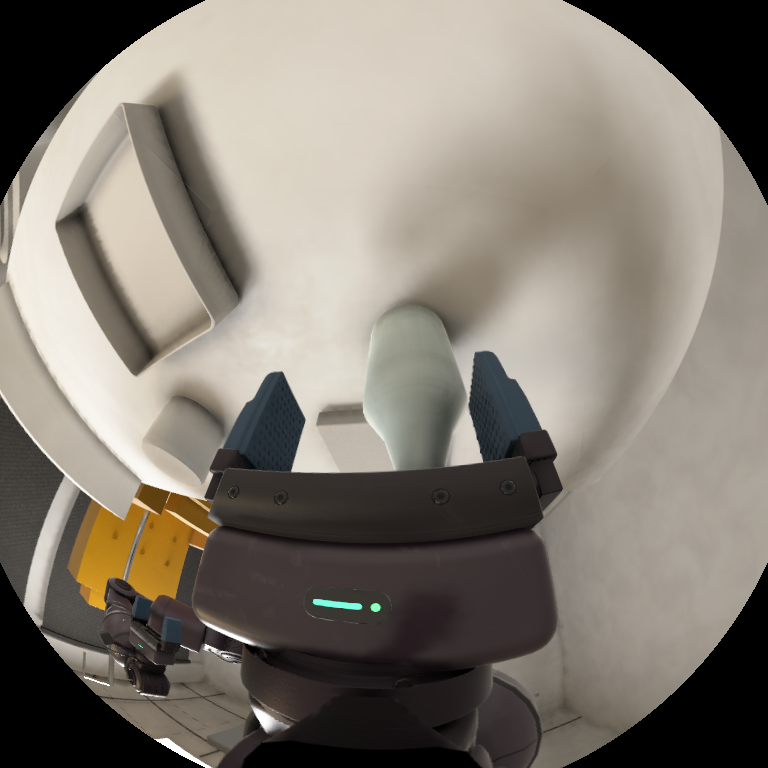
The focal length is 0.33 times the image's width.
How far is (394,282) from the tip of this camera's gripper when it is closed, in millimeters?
100

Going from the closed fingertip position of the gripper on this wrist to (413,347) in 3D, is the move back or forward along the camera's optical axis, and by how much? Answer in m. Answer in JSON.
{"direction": "forward", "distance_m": 0.019}

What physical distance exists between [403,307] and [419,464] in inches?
5.08

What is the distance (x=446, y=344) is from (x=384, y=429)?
0.243ft

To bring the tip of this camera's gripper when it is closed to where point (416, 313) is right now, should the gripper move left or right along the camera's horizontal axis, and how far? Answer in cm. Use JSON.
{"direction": "right", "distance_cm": 2.7}

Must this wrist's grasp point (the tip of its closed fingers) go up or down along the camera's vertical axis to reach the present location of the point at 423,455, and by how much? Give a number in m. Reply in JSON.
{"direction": "down", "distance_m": 0.031}

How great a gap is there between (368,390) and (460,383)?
0.175 ft

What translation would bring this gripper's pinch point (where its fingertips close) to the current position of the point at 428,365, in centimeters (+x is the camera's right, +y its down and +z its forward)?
(2.6, -1.3, 0.5)

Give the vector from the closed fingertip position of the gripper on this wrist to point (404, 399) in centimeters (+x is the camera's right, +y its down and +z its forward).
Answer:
(1.3, 0.5, 0.1)

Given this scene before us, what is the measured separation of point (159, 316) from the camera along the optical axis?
19.7cm

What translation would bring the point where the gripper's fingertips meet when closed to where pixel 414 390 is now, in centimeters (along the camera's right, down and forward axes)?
(1.8, 0.0, 0.1)

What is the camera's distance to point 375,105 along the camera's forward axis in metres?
0.097

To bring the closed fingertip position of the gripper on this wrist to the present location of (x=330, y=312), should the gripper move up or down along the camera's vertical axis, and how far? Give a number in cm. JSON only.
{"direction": "up", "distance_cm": 6.3}

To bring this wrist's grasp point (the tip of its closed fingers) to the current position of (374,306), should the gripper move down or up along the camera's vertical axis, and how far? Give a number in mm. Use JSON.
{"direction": "up", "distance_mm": 66}

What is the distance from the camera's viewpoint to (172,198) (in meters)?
0.108

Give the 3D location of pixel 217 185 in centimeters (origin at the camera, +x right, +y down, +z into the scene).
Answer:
(-13.1, -15.6, 12.6)

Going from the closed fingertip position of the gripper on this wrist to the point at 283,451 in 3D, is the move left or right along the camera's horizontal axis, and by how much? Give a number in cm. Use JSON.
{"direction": "left", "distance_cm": 4.7}

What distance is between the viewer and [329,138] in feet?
0.373

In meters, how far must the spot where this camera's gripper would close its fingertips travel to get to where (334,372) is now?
0.127

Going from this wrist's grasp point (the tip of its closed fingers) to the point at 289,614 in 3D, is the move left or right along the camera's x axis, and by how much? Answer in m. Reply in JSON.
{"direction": "left", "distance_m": 0.019}
